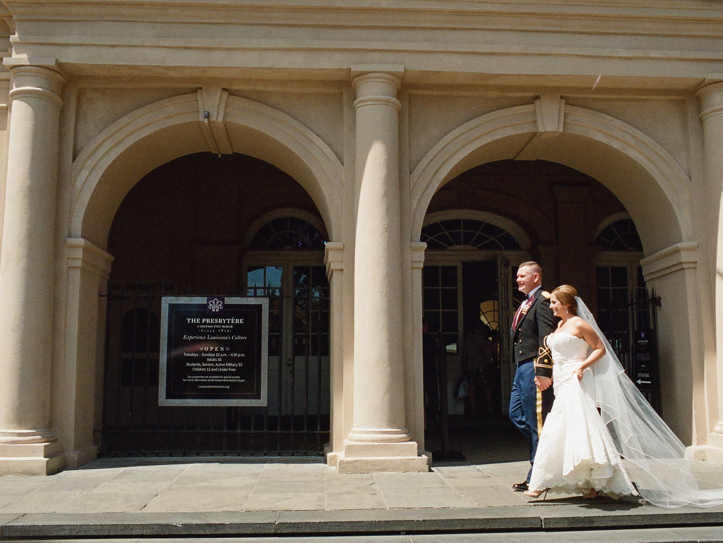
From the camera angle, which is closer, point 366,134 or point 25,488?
point 25,488

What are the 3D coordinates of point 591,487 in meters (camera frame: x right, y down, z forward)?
(1.74, 1.63, 5.41)

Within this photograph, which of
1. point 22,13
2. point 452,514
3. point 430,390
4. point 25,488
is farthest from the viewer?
point 430,390

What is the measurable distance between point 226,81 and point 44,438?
13.4 feet

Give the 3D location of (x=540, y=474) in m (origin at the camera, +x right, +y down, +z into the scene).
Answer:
(1.35, 1.52, 5.38)

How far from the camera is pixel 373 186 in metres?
7.36

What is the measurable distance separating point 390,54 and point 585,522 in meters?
4.94

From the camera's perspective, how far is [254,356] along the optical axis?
26.0 feet

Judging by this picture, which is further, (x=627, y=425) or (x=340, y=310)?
(x=340, y=310)

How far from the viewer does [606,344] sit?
579 centimetres

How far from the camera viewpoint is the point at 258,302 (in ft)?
26.2

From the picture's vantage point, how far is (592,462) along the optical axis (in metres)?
5.18

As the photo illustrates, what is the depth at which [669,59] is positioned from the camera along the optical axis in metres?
7.70

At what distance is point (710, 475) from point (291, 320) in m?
5.03

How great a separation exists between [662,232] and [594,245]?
3877mm

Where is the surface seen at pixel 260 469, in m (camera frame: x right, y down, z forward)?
(-0.99, 1.95, 7.10)

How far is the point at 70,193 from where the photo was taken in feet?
25.2

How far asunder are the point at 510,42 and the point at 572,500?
472cm

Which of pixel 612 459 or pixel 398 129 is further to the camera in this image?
pixel 398 129

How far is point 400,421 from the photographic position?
714cm

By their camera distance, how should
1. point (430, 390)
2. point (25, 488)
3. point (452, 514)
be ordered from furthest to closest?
point (430, 390) → point (25, 488) → point (452, 514)

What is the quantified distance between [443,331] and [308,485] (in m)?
6.30

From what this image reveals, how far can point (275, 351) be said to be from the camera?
12.1 meters
